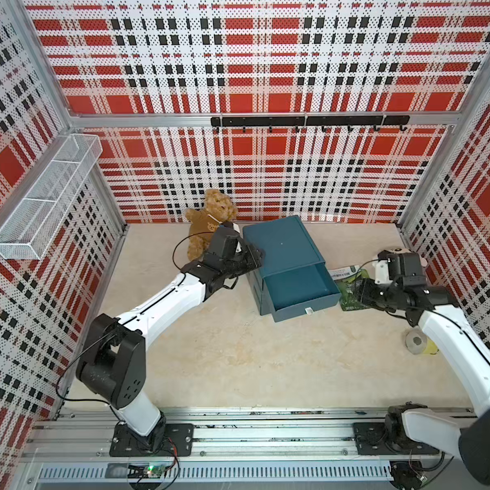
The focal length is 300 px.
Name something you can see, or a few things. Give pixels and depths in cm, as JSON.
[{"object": "teal drawer cabinet", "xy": [293, 275], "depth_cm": 81.1}, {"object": "brown teddy bear", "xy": [219, 208], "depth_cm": 111.7}]
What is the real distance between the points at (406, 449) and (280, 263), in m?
0.520
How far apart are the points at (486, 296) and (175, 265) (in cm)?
86.6
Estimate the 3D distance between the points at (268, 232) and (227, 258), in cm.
26.3
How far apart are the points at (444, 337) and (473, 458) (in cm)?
17.0
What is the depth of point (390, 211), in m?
1.241
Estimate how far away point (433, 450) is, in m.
0.729
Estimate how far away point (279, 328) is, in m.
0.948
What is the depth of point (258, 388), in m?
0.831
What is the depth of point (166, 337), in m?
0.930
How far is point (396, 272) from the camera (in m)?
0.645
